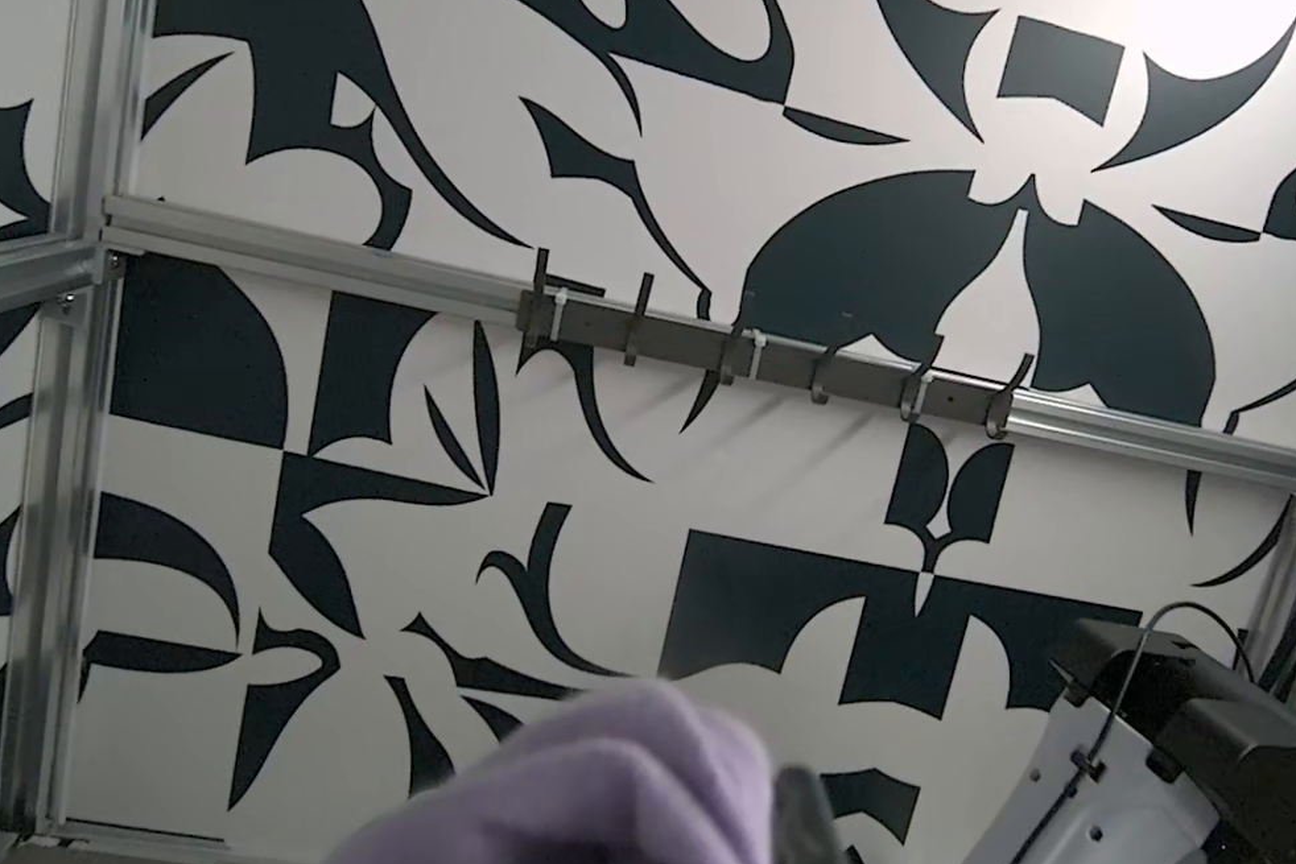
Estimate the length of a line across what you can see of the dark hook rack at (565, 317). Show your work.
Real size ≈ 40.2 cm
Edge pixels: (519, 299), (1012, 403)
Size in the image = √((1012 − 519)² + (403 − 299)²) = 504 px
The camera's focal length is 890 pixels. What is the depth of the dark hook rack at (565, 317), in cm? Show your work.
Depth = focal length × real size ÷ size in the image = 890 × 40.2 ÷ 504 = 71.0 cm
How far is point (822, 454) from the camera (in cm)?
74.7
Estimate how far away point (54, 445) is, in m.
0.654
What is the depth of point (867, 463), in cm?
75.3
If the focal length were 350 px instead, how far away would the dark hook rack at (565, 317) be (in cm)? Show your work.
Depth = focal length × real size ÷ size in the image = 350 × 40.2 ÷ 504 = 27.9 cm
